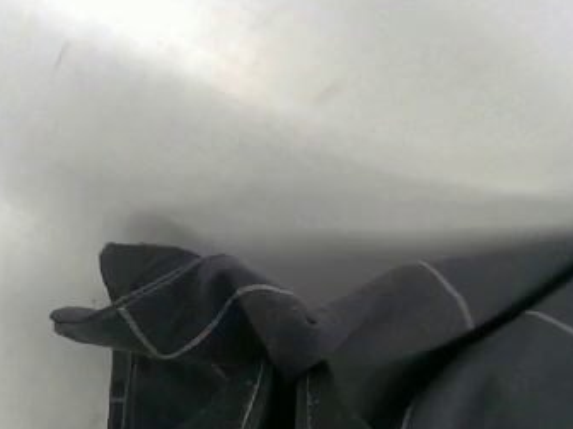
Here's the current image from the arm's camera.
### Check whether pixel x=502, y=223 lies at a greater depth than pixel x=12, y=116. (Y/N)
Y

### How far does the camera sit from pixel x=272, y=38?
0.172 metres

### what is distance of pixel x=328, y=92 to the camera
0.178 metres

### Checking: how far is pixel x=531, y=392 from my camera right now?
0.189 metres

